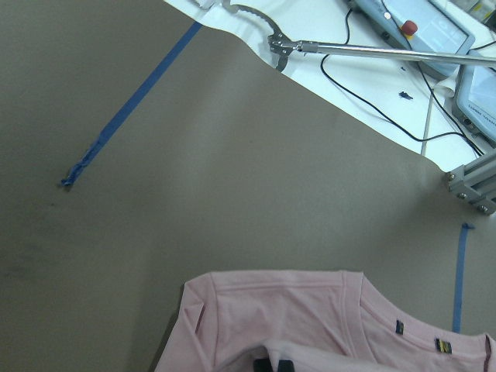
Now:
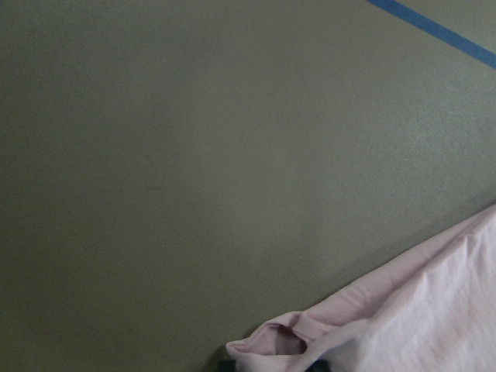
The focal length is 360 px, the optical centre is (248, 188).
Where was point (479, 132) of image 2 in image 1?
out of view
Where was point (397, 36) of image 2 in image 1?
out of view
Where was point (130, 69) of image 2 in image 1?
out of view
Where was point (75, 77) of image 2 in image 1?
out of view
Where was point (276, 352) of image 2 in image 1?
out of view
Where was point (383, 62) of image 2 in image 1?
out of view
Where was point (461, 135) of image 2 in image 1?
out of view
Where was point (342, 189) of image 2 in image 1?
out of view
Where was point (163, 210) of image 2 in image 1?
out of view
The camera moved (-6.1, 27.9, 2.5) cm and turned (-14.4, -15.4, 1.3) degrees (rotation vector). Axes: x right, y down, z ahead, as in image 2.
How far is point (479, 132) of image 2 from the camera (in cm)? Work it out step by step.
In image 1: out of view, so can't triangulate
Depth by eye ≈ 21.3 cm
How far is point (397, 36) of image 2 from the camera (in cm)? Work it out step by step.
In image 1: out of view, so can't triangulate
Depth by eye ≈ 22.0 cm
